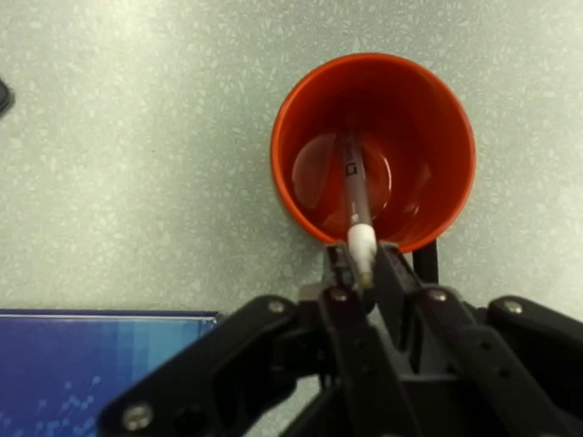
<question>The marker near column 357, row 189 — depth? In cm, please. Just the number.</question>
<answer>20</answer>
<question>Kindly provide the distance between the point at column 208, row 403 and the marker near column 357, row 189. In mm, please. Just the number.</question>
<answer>133</answer>
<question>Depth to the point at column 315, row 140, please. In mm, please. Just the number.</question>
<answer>265</answer>
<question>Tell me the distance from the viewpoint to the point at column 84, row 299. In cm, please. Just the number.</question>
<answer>26</answer>
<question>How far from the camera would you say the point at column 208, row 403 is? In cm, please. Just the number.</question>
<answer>9</answer>
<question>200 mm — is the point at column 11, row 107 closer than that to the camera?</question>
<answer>no</answer>
